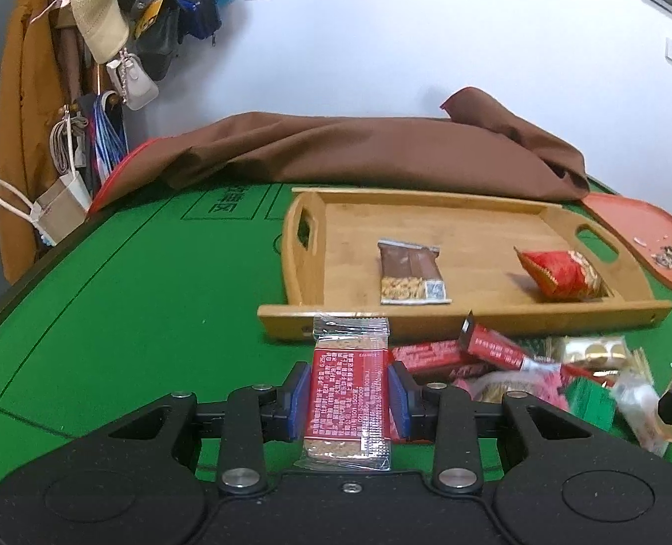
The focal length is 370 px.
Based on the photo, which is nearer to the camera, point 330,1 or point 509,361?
point 509,361

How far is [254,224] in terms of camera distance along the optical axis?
0.416 metres

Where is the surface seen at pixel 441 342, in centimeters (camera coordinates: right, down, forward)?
(6.8, 4.6, 23.0)

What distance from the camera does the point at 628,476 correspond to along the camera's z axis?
0.149ft

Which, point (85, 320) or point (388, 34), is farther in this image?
point (388, 34)

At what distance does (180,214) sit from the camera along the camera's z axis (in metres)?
0.445

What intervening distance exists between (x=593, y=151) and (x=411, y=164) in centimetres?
90.6

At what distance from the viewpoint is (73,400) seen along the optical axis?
187 millimetres

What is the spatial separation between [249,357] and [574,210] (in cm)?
57.1

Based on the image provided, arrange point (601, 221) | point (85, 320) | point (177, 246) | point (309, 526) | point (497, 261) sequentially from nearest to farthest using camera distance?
point (309, 526) < point (85, 320) < point (497, 261) < point (177, 246) < point (601, 221)

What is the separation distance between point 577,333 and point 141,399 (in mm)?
324

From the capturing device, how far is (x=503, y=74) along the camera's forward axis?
891 mm

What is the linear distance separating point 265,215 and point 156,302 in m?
0.193

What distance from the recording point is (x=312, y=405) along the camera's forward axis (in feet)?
0.461

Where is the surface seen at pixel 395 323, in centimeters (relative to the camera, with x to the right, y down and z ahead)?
(3.9, 3.3, 23.7)

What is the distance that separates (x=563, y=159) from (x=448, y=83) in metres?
0.470

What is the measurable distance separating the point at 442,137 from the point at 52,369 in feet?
2.028

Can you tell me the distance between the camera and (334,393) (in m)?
0.144

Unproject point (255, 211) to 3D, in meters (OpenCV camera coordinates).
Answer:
(-0.100, -0.076, 0.450)

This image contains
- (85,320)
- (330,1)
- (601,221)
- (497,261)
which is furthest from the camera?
(330,1)

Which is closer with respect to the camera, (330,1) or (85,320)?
(85,320)

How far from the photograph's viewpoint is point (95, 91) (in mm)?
685

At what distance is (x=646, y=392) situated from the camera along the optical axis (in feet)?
0.533
